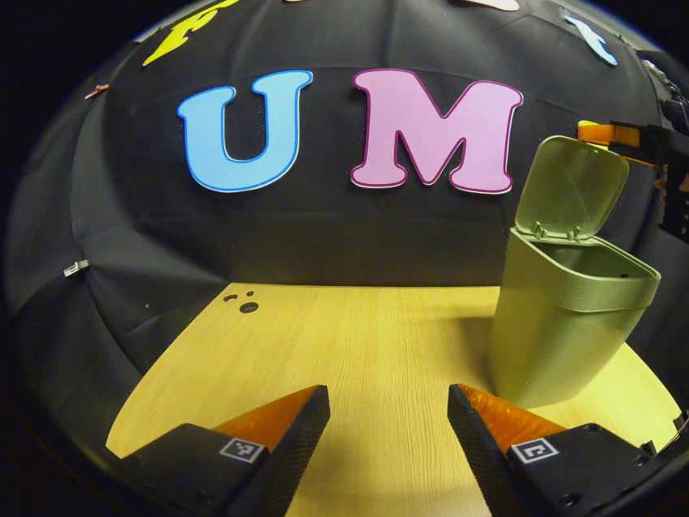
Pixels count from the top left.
(1) In this photo, does the wooden table seen at column 350, row 348 lie less than 1 metre from the point the shot was taken from?
Solution: yep
(2) camera distance: pixel column 217, row 152 less than pixel column 198, row 399?
Solution: nope
(3) How far away from the viewer does pixel column 521, row 126 sit? (Unit: m) Round it. Use a full sentence.
Solution: The camera is separated from pixel column 521, row 126 by 0.37 metres.
(4) Pixel column 215, row 112 nearer to the lens than pixel column 211, row 435?
Solution: nope
(5) How far from the camera would you say pixel column 255, row 392 is? (Unit: m) Round it. Use a full sentence.
Solution: Seen from the camera, pixel column 255, row 392 lies at a depth of 0.39 metres.
